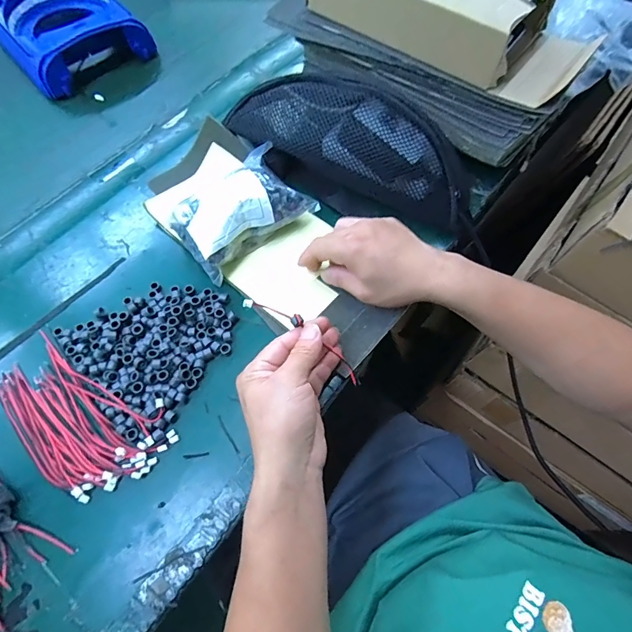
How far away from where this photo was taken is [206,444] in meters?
0.34

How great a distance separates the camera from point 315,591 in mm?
266

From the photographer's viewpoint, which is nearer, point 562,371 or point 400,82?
point 562,371

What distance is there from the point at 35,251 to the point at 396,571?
484mm

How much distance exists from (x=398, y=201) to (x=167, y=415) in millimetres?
314

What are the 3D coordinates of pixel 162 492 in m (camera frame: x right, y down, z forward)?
(-0.125, 0.143, 0.323)

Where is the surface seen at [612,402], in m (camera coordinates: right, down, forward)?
(0.241, 0.070, 0.323)

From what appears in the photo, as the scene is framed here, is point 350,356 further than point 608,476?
No

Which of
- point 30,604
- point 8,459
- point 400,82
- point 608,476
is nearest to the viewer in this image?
point 30,604

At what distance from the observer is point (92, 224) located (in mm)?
443

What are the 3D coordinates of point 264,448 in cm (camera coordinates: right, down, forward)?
(-3.5, 9.0, 27.0)

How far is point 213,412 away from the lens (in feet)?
1.16

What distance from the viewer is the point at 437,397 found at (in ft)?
2.84

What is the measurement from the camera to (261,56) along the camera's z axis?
0.56 m

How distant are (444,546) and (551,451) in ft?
1.36

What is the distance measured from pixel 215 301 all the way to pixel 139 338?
0.08 metres

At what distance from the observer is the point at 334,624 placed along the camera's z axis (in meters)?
0.36

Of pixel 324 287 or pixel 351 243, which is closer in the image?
pixel 351 243

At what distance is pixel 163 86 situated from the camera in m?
0.58

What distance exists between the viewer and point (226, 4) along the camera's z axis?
65.0cm

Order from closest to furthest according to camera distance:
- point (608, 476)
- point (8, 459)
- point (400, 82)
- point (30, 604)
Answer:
point (30, 604)
point (8, 459)
point (400, 82)
point (608, 476)

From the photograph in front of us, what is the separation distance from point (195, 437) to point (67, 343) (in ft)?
0.51

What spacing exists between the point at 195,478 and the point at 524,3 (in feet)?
1.69
